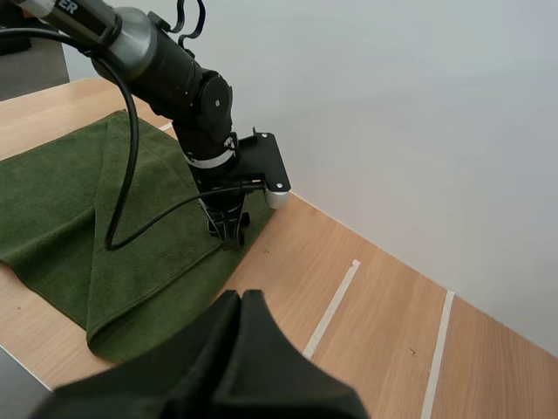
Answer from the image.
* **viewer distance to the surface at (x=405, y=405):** 424 mm.
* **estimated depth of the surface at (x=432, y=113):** 441 mm.
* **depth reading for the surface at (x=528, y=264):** 485 mm.
